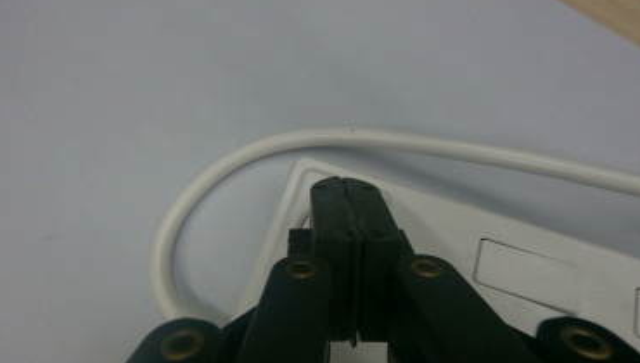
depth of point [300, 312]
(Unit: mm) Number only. 60
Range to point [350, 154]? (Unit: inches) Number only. 6.0
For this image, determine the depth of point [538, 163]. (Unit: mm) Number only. 124
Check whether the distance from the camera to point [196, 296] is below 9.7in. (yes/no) Yes
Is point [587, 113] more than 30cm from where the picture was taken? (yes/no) No
